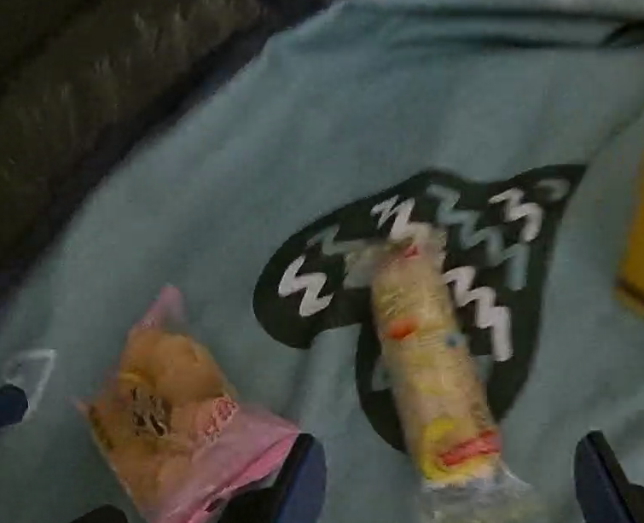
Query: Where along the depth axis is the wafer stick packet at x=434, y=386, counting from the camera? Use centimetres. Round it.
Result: 18
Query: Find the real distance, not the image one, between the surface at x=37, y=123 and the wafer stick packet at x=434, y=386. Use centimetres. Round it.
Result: 27
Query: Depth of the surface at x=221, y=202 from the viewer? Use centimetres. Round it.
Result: 30
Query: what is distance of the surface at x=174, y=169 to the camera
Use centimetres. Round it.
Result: 31
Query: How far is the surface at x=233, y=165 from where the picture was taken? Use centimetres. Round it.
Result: 31
